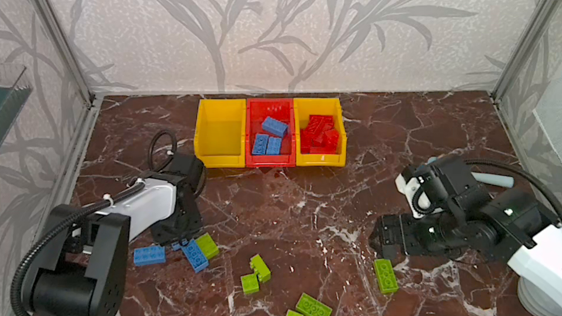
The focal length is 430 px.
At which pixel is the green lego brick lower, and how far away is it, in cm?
(308, 305), 84.1 cm
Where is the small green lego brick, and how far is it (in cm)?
(250, 283), 87.4 cm
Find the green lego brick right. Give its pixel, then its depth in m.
(388, 281), 0.873 m
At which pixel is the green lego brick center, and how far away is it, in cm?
(258, 265), 88.7 cm
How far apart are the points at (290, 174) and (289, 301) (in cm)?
30.4
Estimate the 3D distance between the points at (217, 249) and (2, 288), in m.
0.45
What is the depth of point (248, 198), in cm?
102.0
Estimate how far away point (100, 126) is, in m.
1.17
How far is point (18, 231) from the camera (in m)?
0.96
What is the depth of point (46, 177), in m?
1.07
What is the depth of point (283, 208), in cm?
100.3
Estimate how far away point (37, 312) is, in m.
0.49
